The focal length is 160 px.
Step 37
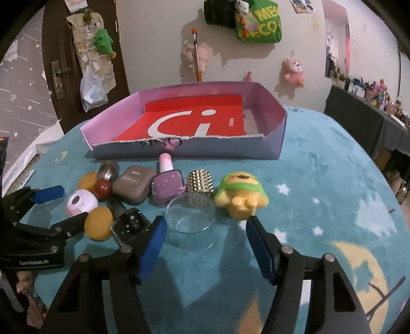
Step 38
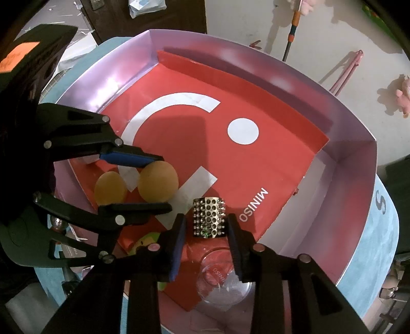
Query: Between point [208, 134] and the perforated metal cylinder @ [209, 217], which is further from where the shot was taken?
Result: point [208, 134]
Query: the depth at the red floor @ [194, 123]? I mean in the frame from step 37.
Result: 29.8 centimetres
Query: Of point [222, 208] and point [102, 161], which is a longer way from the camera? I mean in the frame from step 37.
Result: point [102, 161]
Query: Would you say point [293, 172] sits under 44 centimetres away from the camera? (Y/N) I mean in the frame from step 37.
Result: Y
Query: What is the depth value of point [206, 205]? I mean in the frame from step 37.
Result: 11.6 centimetres
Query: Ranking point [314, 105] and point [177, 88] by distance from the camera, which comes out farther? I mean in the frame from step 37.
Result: point [314, 105]
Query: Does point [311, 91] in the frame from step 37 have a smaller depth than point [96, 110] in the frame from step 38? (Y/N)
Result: N
